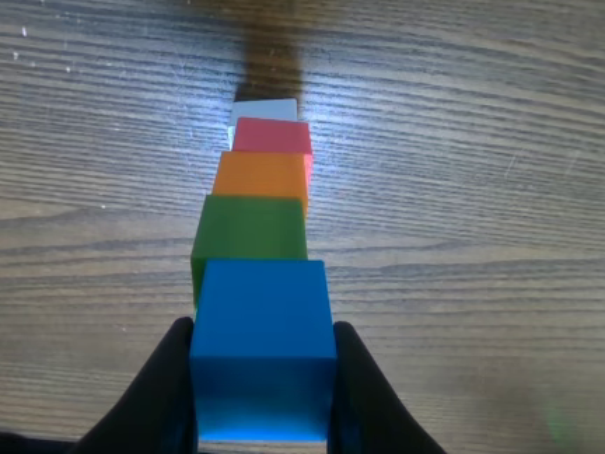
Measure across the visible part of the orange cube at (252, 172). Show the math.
Real size ≈ 2.6 cm
Edge pixels: (219, 165), (305, 184)
Size in the image = √((305 − 219)² + (184 − 165)²) = 88 px
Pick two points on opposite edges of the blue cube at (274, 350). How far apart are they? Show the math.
Real size ≈ 2.4 cm
Edge pixels: (191, 350), (335, 350)
Size in the image = 335 − 191 = 144 px
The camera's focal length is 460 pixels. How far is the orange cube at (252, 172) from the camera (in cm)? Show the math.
Depth = focal length × real size / size in the image = 460 × 2.6 / 88 = 13.6 cm
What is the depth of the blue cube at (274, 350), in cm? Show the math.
Depth = focal length × real size / size in the image = 460 × 2.4 / 144 = 7.7 cm
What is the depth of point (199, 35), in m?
0.177
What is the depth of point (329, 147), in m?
0.200
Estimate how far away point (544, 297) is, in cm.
24.2
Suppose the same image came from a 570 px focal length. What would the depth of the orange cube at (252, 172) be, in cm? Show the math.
Depth = focal length × real size / size in the image = 570 × 2.6 / 88 = 16.8 cm
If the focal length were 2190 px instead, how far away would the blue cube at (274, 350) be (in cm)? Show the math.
Depth = focal length × real size / size in the image = 2190 × 2.4 / 144 = 36.5 cm
